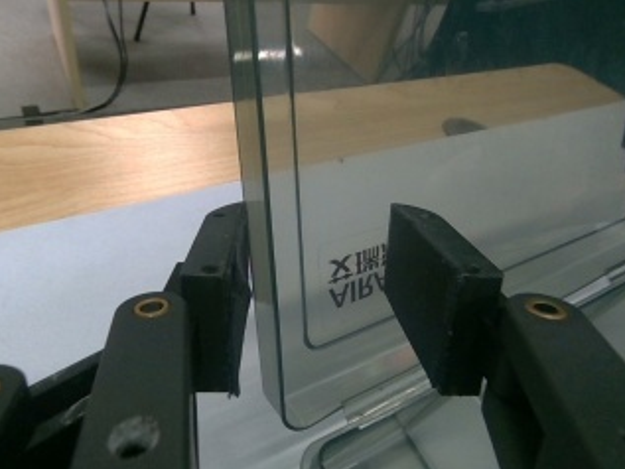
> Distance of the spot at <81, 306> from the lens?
From the viewpoint of this photo, the spot at <81, 306> is 154 mm away.
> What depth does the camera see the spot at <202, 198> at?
The depth of the spot at <202, 198> is 207 mm.
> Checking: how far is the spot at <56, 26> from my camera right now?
The z-distance from the camera to the spot at <56, 26> is 1222 mm.
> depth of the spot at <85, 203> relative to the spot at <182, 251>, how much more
How much farther the spot at <85, 203> is than the spot at <182, 251> from the camera: 31 mm.
